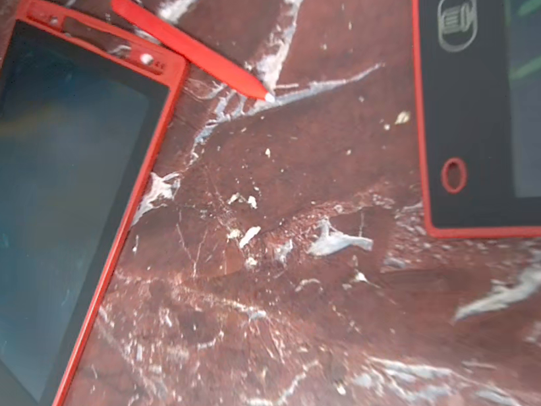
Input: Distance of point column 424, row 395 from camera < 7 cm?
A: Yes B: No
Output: B
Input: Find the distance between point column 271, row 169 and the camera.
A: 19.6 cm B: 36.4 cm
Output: A
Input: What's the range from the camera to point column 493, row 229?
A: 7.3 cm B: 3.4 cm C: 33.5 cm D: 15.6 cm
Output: D
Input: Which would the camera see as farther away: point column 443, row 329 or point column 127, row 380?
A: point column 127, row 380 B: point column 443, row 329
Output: A
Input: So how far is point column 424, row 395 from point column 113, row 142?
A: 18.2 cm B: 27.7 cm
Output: A
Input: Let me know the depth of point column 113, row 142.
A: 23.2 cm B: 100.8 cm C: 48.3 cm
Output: A
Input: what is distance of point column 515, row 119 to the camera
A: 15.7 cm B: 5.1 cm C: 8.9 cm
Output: A
